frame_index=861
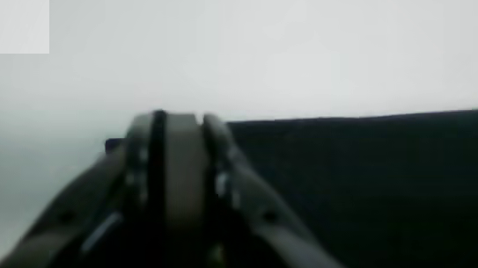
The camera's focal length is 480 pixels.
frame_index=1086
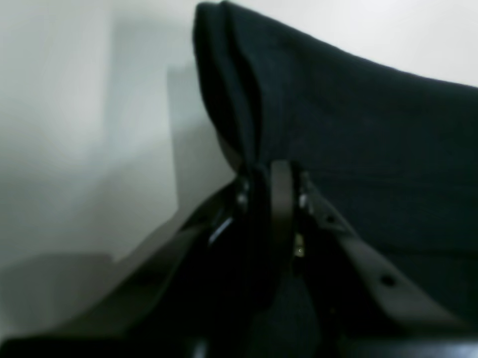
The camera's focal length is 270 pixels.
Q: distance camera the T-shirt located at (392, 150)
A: roughly 143 mm
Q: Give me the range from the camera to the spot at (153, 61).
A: roughly 165 mm
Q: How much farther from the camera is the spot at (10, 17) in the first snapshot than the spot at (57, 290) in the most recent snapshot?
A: 87 mm
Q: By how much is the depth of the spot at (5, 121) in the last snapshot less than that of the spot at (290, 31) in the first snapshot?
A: 84 mm
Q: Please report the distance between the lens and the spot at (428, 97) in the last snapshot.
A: roughly 145 mm
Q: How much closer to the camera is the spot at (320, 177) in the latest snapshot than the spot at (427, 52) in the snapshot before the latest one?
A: 109 mm
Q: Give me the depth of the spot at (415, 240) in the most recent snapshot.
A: roughly 135 mm
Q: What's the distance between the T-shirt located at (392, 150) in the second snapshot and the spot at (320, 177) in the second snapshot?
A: roughly 46 mm
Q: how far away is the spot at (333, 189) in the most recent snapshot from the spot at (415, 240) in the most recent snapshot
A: roughly 53 mm
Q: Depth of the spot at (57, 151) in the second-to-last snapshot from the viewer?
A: roughly 228 mm
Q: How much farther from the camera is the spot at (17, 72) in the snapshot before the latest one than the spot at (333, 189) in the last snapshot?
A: 98 mm
